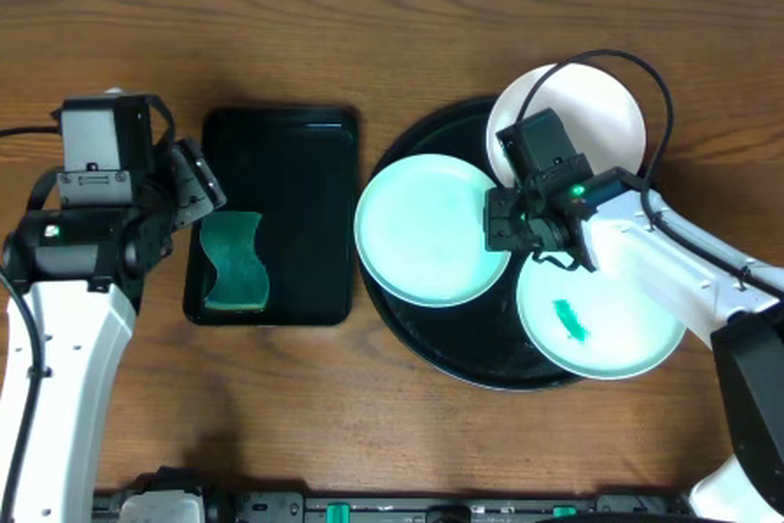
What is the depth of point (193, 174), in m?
0.68
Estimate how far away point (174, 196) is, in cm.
67.2
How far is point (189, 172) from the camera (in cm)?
67.7
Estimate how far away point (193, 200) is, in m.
0.68
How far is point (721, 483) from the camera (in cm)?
61.5
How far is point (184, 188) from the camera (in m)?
0.68
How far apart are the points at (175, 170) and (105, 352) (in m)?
0.23
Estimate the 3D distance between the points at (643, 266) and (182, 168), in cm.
37.9
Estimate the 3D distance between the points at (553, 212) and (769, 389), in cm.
25.2
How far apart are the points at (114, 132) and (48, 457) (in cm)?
21.7
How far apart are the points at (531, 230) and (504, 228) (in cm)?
4.7
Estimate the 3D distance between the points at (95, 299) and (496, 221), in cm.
44.9
